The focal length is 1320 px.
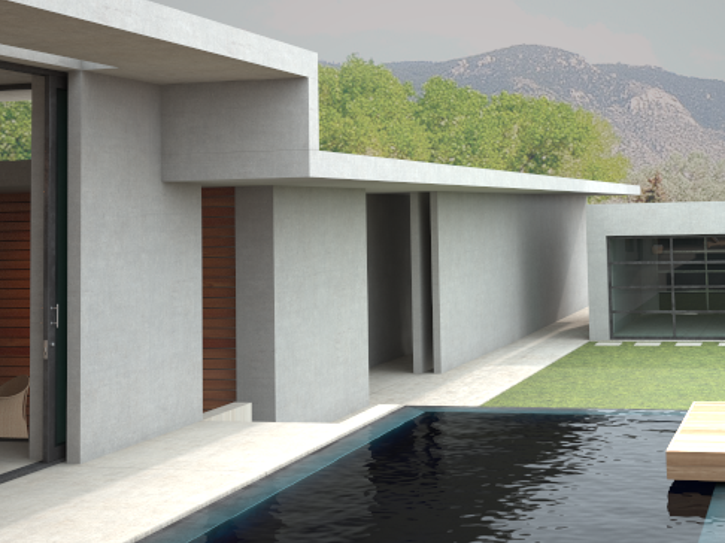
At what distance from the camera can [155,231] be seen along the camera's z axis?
12.5 meters

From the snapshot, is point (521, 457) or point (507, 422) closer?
point (521, 457)

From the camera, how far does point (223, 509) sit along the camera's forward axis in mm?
9481

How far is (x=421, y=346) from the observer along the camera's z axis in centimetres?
2215

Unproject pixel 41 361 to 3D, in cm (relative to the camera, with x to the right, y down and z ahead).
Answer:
(-268, 73, 1145)

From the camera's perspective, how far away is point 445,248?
73.2 ft

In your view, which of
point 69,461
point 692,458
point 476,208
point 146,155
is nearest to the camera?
point 692,458

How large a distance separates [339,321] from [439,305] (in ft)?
16.0

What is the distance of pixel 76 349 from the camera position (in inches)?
447

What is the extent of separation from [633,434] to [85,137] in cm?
544

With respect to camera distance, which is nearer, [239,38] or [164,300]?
[239,38]

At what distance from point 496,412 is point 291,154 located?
11.2 feet

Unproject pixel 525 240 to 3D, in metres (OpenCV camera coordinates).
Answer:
(3.54, -0.66, 28.60)

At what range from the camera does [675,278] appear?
26677mm

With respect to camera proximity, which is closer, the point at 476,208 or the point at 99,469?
the point at 99,469

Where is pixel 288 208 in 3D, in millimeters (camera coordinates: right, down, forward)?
(-865, -753, 15661)

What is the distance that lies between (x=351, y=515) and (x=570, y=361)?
14.7 metres

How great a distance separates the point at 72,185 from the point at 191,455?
2492 millimetres

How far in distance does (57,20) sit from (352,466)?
14.5ft

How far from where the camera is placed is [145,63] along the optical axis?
10817 millimetres

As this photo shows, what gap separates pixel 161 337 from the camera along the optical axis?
12694 mm

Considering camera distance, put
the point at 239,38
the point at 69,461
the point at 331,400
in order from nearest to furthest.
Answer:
the point at 239,38
the point at 69,461
the point at 331,400

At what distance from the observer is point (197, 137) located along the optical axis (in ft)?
41.0
